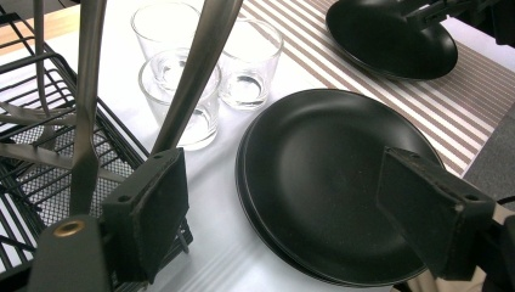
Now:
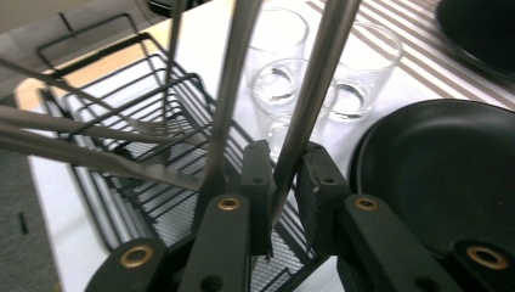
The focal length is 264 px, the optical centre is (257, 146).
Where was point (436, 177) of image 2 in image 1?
[314, 153]
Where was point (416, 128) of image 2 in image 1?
[300, 113]
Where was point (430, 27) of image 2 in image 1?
[324, 28]
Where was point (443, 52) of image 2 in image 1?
[333, 51]
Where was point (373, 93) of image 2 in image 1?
[266, 82]
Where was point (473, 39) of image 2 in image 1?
[355, 40]
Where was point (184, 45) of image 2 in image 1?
hidden
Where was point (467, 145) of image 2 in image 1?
[340, 126]
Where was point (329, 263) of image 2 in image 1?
[221, 234]
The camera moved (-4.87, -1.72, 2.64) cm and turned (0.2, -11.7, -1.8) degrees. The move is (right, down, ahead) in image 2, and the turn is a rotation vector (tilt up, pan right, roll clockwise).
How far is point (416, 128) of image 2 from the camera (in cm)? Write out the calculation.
Match in image 1: (300, 113)
Lens distortion: small
Corrected for the turn = (300, 113) rotated by (-0.2, 11.7, 1.8) degrees = (359, 114)
Disparity in x = 359 − 416 = -57 px
Pixels from centre = 359 − 257 = 102 px
Depth = (focal length × move right − pixels from centre × move ahead) ÷ disparity = (264 × (-4.87) − 102 × 2.64) ÷ (-57) = (-1285.68 − 269.28) ÷ (-57) = -1554.96 ÷ (-57) = 27.3 cm
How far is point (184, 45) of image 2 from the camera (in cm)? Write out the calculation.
Match in image 1: hidden, so can't triangulate
Depth by eye ≈ 39.3 cm
